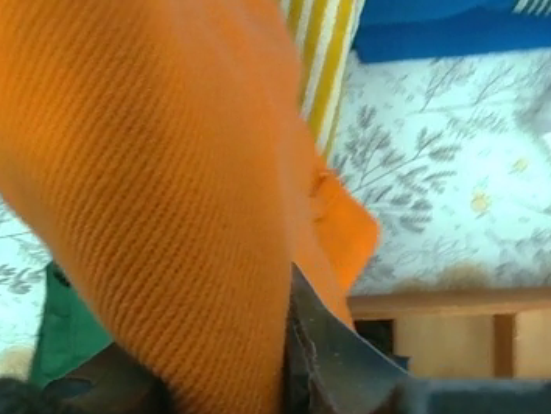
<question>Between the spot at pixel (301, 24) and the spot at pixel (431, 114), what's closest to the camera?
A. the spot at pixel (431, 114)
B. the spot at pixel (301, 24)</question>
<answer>B.</answer>
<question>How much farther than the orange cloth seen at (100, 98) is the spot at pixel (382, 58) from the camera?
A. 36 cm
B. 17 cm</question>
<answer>A.</answer>
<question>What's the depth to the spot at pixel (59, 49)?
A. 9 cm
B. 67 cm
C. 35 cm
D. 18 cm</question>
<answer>A.</answer>
